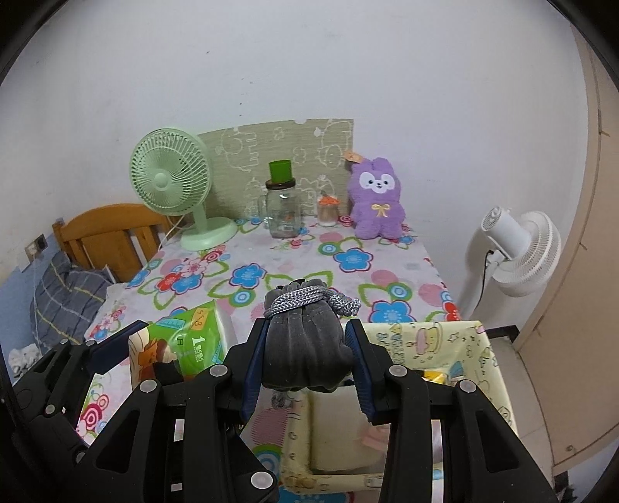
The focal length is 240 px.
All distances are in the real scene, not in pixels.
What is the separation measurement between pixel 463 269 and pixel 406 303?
1.904 ft

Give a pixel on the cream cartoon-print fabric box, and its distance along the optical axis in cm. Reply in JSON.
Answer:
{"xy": [491, 360], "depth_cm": 16.9}

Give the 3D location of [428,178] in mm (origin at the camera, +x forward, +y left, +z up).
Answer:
(605, -358, 255)

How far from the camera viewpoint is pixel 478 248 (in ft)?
2.343

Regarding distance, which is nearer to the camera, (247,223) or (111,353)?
(111,353)

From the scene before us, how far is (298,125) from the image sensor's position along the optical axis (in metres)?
0.559

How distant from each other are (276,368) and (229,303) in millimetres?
338

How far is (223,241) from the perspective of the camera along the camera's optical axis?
601 mm

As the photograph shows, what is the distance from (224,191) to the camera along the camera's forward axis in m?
0.677

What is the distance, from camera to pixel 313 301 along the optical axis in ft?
0.368

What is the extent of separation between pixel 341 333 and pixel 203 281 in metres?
0.431

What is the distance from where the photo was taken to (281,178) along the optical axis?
1.701 feet

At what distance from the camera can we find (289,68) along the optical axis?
18.22 inches

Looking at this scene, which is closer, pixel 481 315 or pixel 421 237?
pixel 421 237

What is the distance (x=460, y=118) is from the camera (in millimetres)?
482

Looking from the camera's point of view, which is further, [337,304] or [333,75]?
[333,75]

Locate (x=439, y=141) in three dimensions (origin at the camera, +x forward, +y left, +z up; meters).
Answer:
(0.537, -0.376, 0.352)

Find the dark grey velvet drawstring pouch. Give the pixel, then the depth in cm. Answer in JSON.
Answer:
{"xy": [305, 348], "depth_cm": 9.9}

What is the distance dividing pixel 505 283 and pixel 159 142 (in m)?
0.962
